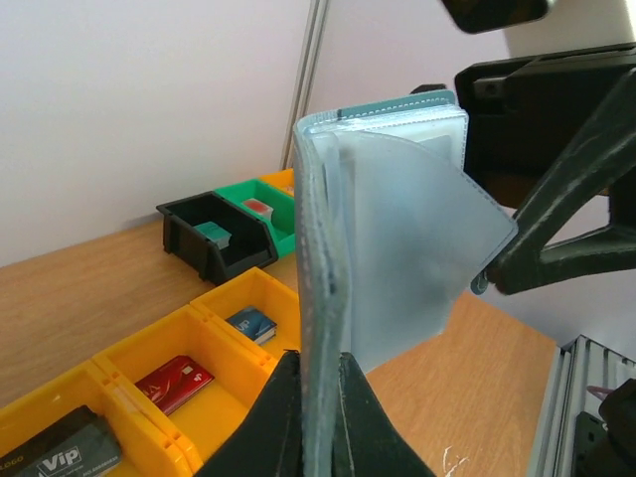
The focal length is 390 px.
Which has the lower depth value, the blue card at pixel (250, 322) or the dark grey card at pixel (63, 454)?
The dark grey card

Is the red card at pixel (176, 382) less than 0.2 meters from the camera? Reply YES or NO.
NO

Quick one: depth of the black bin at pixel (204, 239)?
58.7 centimeters

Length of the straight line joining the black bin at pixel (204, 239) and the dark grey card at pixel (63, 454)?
31.5 centimeters

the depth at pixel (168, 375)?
45.1 centimeters

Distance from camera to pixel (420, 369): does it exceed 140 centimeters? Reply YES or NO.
NO

